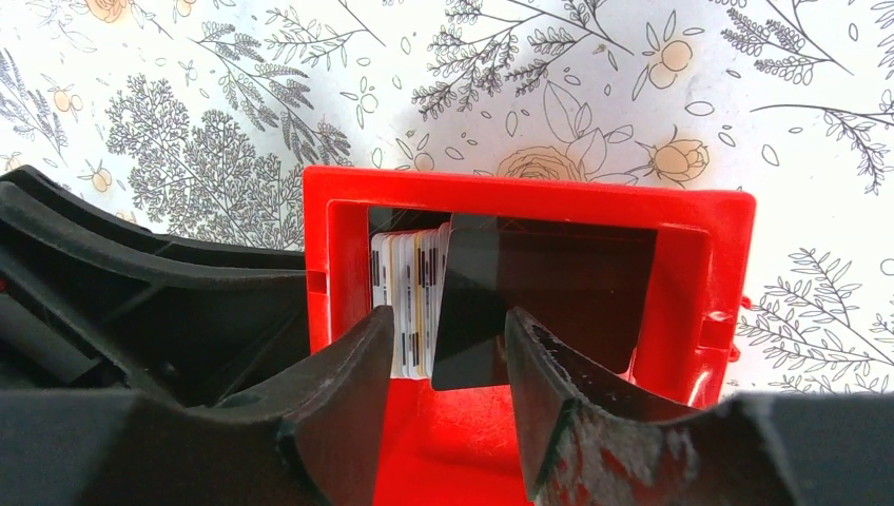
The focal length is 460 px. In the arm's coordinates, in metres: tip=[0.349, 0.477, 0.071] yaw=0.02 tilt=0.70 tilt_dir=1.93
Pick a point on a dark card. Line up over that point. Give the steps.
Dark card: at (474, 316)
Going straight down, the gripper lands at: (453, 308)
Gap right in the image: about 0.007 m
Gap up in the image: about -0.003 m
Image right, in the arm's axes = (cos(yaw), sin(yaw)) = (cos(0.02), sin(0.02)) = (1.000, 0.020)
Image up, in the arm's axes = (-sin(yaw), cos(yaw)) = (-0.020, 1.000)
Move = gap right * image right + gap up * image up = 0.007 * (1.000, 0.020) + (-0.003) * (-0.020, 1.000) = (0.007, -0.003) m
Goal = tip + move = (0.349, 0.477) + (0.007, -0.003) = (0.356, 0.474) m
Length of the move = sqrt(0.007^2 + (-0.003)^2) = 0.008 m
Already lined up (within 0.02 m)? 0.008 < 0.02, so yes
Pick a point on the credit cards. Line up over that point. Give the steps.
Credit cards: at (406, 306)
Going straight down, the gripper lands at: (453, 308)
Gap right in the image: about -0.018 m
Gap up in the image: about -0.002 m
Image right, in the arm's axes = (cos(yaw), sin(yaw)) = (cos(0.02), sin(0.02)) = (1.000, 0.020)
Image up, in the arm's axes = (-sin(yaw), cos(yaw)) = (-0.020, 1.000)
Move = gap right * image right + gap up * image up = -0.018 * (1.000, 0.020) + (-0.002) * (-0.020, 1.000) = (-0.018, -0.002) m
Goal = tip + move = (0.349, 0.477) + (-0.018, -0.002) = (0.331, 0.475) m
Length of the move = sqrt((-0.018)^2 + (-0.002)^2) = 0.018 m
Already lined up (within 0.02 m)? 0.018 < 0.02, so yes
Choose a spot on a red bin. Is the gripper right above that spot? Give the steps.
Red bin: at (531, 194)
Going straight down, the gripper lands at: (453, 308)
Gap right in the image: about 0.028 m
Gap up in the image: about 0.040 m
Image right, in the arm's axes = (cos(yaw), sin(yaw)) = (cos(0.02), sin(0.02)) = (1.000, 0.020)
Image up, in the arm's axes = (-sin(yaw), cos(yaw)) = (-0.020, 1.000)
Move = gap right * image right + gap up * image up = 0.028 * (1.000, 0.020) + 0.040 * (-0.020, 1.000) = (0.027, 0.041) m
Goal = tip + move = (0.349, 0.477) + (0.027, 0.041) = (0.376, 0.518) m
Length of the move = sqrt(0.027^2 + 0.041^2) = 0.049 m
Lined up (within 0.02 m)? 0.049 >= 0.02, so no
